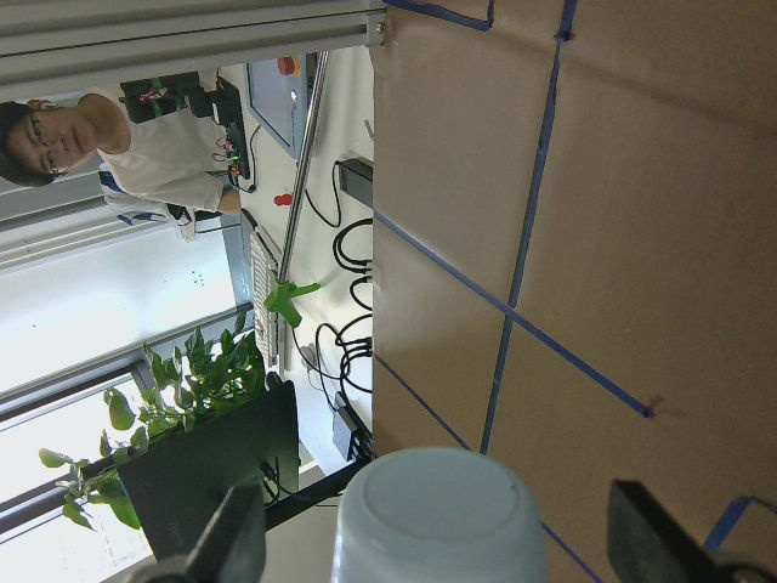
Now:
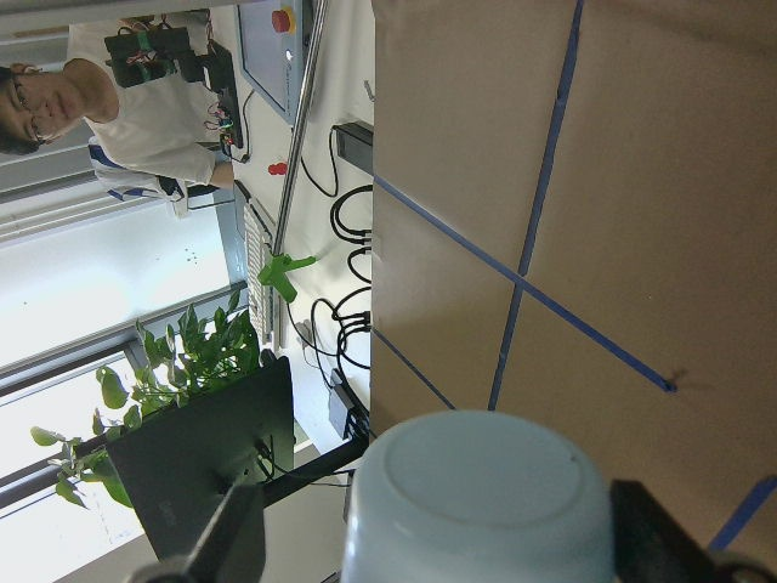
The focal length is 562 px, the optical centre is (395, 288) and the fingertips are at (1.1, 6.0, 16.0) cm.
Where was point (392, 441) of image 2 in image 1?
[371, 472]
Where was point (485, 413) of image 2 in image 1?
[449, 450]
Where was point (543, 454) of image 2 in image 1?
[488, 484]
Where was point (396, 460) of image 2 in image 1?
[373, 489]
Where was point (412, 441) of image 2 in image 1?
[386, 473]
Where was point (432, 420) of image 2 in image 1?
[404, 456]
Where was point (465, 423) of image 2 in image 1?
[431, 458]
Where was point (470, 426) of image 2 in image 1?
[434, 462]
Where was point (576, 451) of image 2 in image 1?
[516, 481]
